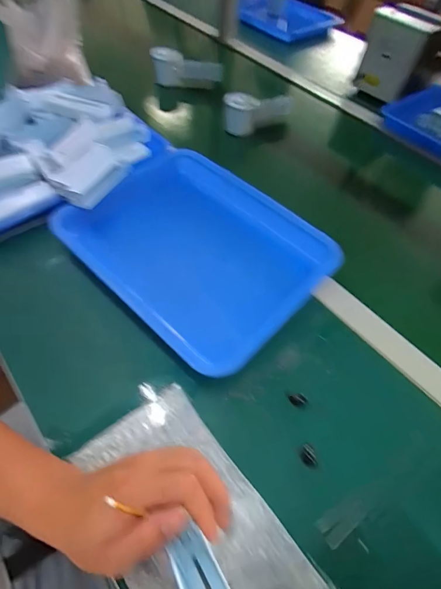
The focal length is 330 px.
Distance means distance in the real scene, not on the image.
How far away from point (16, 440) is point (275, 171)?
78.2 centimetres

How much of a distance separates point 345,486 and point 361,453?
0.121 ft

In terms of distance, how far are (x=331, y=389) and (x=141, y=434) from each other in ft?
0.691

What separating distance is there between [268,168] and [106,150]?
1.496 ft

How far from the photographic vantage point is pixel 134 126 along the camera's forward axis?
560 millimetres

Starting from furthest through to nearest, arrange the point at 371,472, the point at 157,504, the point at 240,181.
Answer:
the point at 240,181 → the point at 371,472 → the point at 157,504

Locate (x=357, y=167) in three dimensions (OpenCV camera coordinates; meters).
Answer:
(0.390, -0.362, 0.936)

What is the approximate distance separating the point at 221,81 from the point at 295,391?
0.726 m

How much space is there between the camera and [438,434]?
0.342 metres

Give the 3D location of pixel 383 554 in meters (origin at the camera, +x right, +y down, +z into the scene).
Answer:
(0.142, 0.227, 0.287)

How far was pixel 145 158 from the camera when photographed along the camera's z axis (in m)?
0.538

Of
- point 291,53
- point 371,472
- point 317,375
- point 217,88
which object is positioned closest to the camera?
point 371,472

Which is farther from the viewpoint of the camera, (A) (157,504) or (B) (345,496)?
(B) (345,496)

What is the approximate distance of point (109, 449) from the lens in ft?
1.054

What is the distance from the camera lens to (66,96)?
1.730 feet

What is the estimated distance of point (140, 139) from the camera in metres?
0.561

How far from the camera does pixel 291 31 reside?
1.089m

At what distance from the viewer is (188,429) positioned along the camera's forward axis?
1.085ft

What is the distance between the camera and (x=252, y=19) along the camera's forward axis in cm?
104.1

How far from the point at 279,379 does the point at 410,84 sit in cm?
88.1

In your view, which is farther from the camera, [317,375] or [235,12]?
[235,12]

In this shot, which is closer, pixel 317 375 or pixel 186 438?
pixel 186 438

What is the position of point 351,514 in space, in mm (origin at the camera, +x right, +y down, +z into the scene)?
(121, 203, 303)
